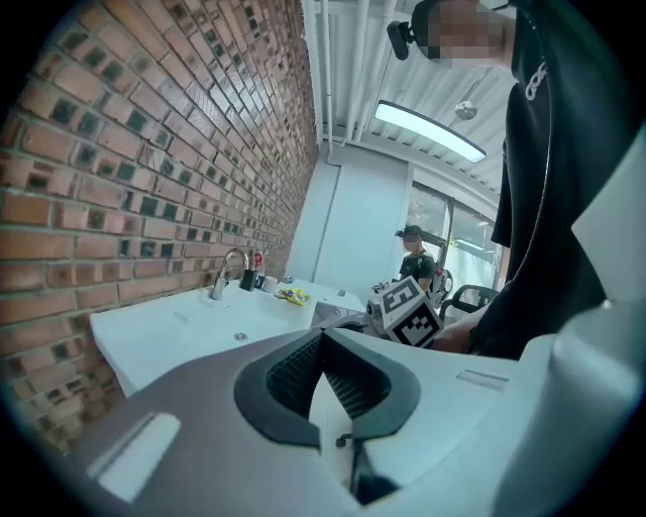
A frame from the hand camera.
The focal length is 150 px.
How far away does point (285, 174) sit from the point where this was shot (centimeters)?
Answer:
112.7 centimeters.
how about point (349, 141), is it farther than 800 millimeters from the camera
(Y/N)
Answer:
Y.
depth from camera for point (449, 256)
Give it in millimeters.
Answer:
2222 millimeters.
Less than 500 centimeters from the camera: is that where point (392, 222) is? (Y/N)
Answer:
Y.
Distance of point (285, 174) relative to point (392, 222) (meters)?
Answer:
1.499 meters.
